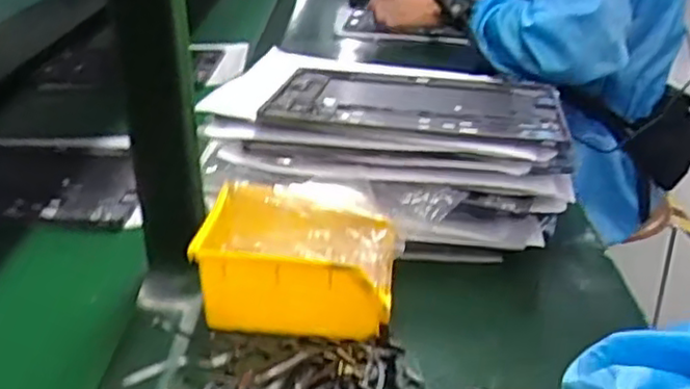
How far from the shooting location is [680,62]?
3.813 feet

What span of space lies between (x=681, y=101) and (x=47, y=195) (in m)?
1.01

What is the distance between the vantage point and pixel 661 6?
1.05 meters

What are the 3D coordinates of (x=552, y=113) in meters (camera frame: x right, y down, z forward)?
(0.185, -0.072, 0.645)

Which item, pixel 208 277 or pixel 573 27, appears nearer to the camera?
pixel 208 277

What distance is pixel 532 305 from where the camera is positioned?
609mm

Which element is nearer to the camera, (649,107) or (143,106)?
(143,106)

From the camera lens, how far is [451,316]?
602 millimetres

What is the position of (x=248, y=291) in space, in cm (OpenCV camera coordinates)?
(-6.7, 6.8, 50.4)

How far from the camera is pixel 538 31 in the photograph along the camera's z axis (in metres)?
0.99

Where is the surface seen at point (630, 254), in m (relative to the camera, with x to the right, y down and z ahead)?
(0.533, 0.112, 1.347)

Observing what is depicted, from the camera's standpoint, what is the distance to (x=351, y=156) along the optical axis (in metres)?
0.60

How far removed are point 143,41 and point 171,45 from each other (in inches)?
0.73

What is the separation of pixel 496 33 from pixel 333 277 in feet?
2.23

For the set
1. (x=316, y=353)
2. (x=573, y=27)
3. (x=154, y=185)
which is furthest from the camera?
(x=573, y=27)

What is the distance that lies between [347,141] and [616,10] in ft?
1.95

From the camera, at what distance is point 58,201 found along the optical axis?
69.4cm

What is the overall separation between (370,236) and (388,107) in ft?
0.52

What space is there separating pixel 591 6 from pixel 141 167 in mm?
686

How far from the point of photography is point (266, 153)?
59.6 centimetres

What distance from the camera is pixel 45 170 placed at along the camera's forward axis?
76.5 centimetres

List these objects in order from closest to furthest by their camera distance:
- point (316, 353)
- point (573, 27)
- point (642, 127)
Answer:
point (316, 353) < point (573, 27) < point (642, 127)

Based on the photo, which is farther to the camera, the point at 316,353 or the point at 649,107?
the point at 649,107
